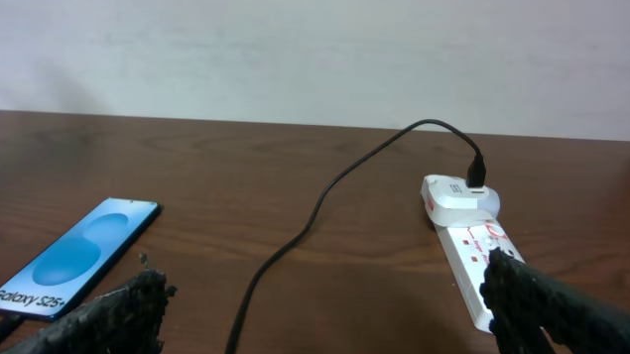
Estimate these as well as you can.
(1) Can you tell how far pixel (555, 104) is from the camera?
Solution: 55.6 cm
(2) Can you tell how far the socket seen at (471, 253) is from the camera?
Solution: 30.2 cm
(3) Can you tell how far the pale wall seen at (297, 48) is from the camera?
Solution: 54.1 cm
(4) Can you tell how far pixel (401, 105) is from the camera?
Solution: 57.7 cm
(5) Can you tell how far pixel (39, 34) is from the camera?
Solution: 56.6 cm
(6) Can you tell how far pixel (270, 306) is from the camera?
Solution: 27.6 cm
